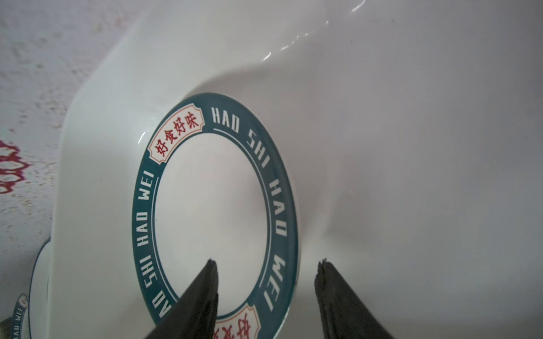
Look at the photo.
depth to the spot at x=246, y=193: 5.4 inches
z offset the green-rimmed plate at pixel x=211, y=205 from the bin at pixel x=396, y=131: 2.0 inches
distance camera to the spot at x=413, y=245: 3.8 inches
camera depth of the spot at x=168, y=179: 7.0 inches
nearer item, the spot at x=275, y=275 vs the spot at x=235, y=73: the spot at x=275, y=275
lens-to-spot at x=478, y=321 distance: 3.3 inches
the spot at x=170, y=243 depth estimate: 6.9 inches
